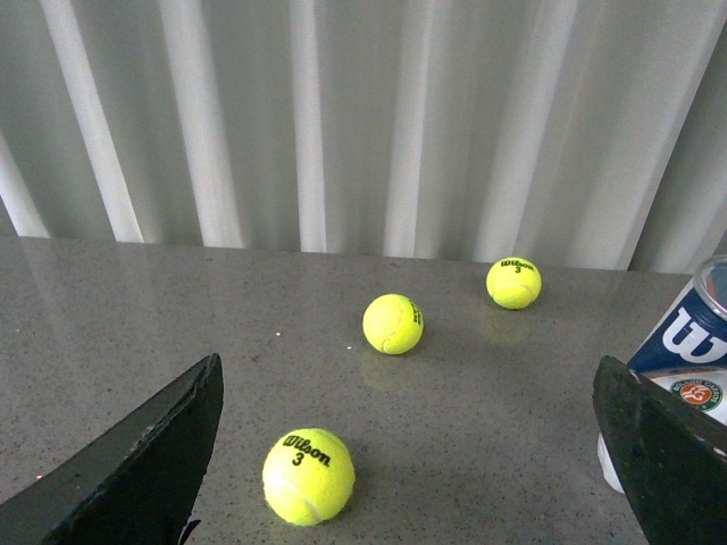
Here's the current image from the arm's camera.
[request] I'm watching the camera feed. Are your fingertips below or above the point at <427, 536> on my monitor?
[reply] above
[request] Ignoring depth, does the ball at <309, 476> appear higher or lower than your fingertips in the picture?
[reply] lower
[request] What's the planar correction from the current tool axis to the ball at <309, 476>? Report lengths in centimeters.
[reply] left by 4.6 centimeters, down by 20.7 centimeters
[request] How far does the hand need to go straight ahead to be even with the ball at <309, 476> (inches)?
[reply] ~5.0 inches
